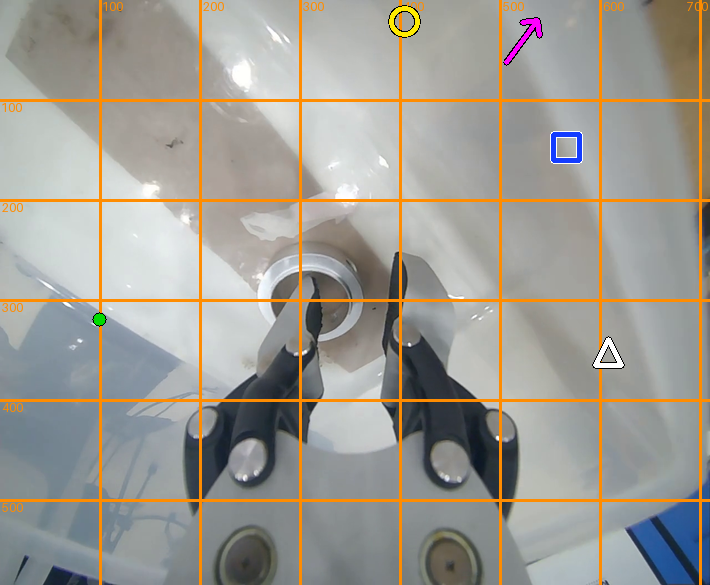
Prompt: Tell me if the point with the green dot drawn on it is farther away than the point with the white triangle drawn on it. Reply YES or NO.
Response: NO.

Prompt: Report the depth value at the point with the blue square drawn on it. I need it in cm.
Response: 10.6 cm.

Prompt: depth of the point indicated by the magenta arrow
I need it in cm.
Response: 8.4 cm.

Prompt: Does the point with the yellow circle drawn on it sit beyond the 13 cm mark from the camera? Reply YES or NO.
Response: NO.

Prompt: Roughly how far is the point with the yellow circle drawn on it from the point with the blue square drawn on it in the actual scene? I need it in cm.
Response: 8.2 cm.

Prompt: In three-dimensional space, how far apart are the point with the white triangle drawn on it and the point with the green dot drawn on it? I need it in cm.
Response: 32.0 cm.

